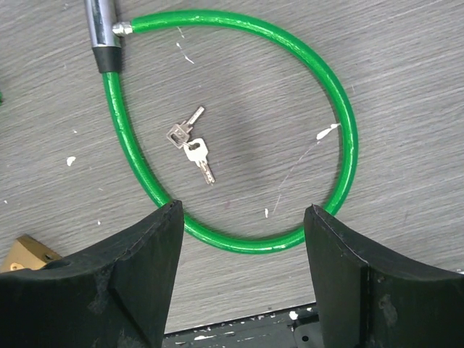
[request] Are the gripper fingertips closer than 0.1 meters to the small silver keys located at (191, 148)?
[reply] no
